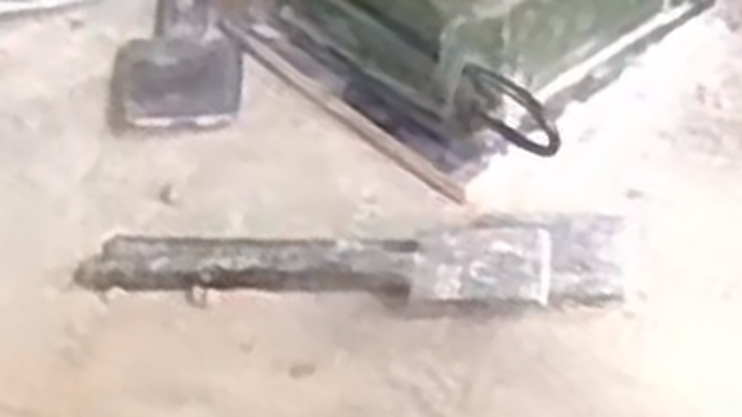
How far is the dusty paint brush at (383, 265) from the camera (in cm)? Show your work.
Edge pixels: (75, 279), (625, 258)
Real size parallel to the image plane ≈ 33.0 cm
Size in pixels = √((625 - 75)² + (279 - 258)²) = 550 px
Focal length ≈ 1560 px
Depth = focal length × real size / size in pixels = 1560 × 33.0 / 550 = 93.6 cm
